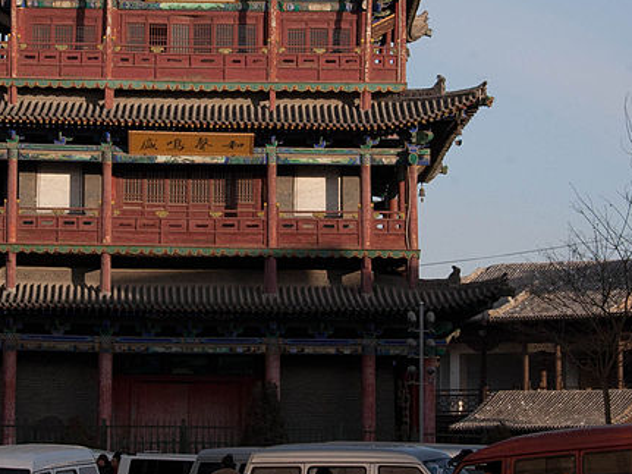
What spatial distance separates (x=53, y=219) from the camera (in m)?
41.8

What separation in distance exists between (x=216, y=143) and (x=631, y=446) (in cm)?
2282

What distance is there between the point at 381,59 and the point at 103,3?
744 centimetres

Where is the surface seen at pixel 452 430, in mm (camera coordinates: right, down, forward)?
(3659, 5222, 45701)

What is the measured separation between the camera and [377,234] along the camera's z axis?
140ft

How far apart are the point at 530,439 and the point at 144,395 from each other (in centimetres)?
2236

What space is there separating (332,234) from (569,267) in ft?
76.3

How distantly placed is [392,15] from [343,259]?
764 cm

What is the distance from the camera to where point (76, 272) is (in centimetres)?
4253

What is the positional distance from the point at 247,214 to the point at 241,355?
3.63 m

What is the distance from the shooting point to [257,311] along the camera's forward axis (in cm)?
4146

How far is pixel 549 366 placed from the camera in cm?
6048

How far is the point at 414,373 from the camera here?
4403 cm

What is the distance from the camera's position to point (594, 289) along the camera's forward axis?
58277 mm

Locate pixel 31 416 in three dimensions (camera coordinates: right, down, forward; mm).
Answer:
(-7229, 4553, 42138)

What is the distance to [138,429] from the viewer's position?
42.3m

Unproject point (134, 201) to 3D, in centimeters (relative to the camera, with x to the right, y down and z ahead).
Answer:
(-468, -91, 4278)

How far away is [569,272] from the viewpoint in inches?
2417
